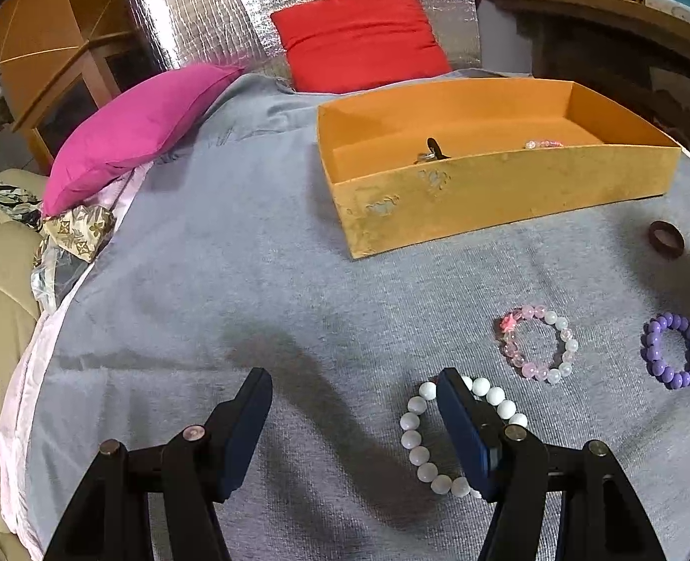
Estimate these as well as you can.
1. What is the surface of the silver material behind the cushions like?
Shiny and crinkled
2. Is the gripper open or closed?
The gripper looks open, with a wide gap between its two black fingers.
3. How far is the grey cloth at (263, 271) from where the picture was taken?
Measured from the camera, the grey cloth at (263, 271) is 9.4 in away.
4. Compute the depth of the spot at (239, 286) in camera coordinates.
In this image, the depth of the spot at (239, 286) is roughly 9.3 in.
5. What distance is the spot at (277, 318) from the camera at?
From the lens, the spot at (277, 318) is about 8.1 in away.
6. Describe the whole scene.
Several beaded bracelets and a dark ring-shaped item lie on a grey cloth, near an open orange-yellow box with a few small items inside. A pink cushion and a red cushion sit toward the back, in front of some shiny silver material. Black gripper fingers reach in from the bottom of the view.
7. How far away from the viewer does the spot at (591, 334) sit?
The estimated depth of the spot at (591, 334) from the camera is 5.3 in.
